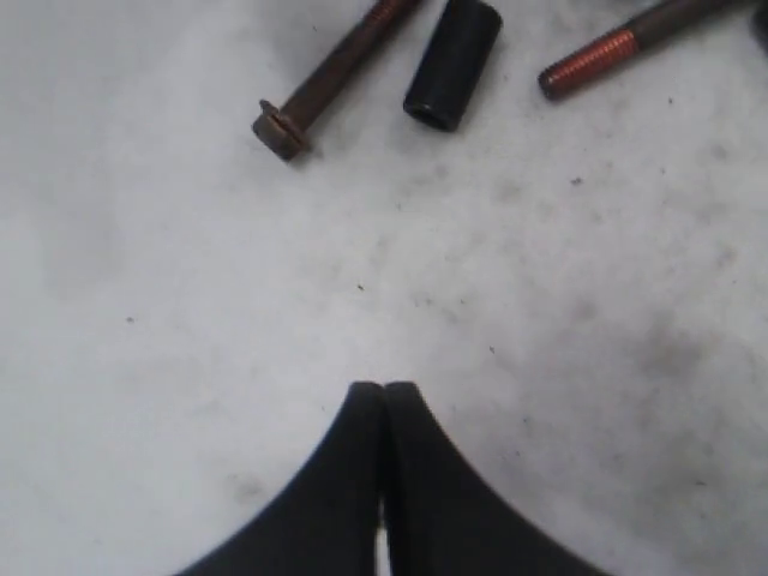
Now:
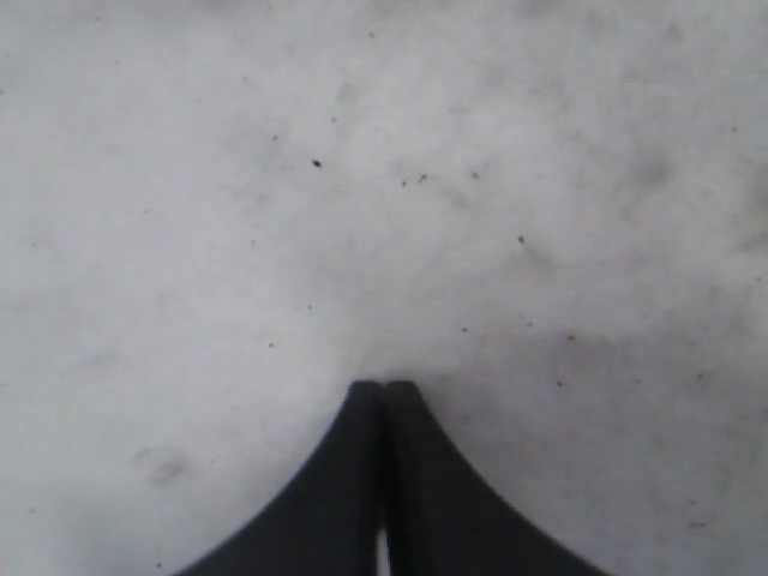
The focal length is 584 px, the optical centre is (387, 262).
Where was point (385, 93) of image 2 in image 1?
[407, 247]
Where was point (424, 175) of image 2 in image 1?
[428, 299]
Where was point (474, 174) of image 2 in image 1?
[460, 301]
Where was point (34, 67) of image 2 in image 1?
[196, 220]
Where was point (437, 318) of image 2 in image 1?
[432, 393]
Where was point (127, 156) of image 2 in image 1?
[246, 276]
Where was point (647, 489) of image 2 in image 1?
[571, 525]
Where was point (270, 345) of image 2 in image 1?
[322, 402]
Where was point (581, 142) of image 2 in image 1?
[529, 285]
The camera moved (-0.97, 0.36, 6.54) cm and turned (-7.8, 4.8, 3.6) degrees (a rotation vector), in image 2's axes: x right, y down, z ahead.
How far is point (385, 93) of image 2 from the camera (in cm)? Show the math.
In image 1: (407, 247)
Lens distortion: small
Without the rotation = (407, 247) rotated by (7.8, -4.8, -3.6) degrees = (354, 167)
Parallax in y = 167 − 93 = 74 px
Pixels from centre = 167 − 262 = -95 px
Depth = (focal length × move down − pixels from centre × move ahead) ÷ parallax = (584 × 0.36 − (-95) × 6.54) ÷ 74 = (210.24 − (-621.3)) ÷ 74 = 831.54 ÷ 74 = 11.2 cm
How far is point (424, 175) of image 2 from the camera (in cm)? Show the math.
In image 1: (428, 299)
Lens distortion: small
Without the rotation = (428, 299) rotated by (7.8, -4.8, -3.6) degrees = (379, 218)
Parallax in x = 379 − 424 = -45 px
Pixels from centre = 379 − 387 = -8 px
Depth = (focal length × move right − pixels from centre × move ahead) ÷ parallax = (584 × (-0.97) − (-8) × 6.54) ÷ (-45) = (-566.48 − (-52.32)) ÷ (-45) = -514.16 ÷ (-45) = 11.4 cm
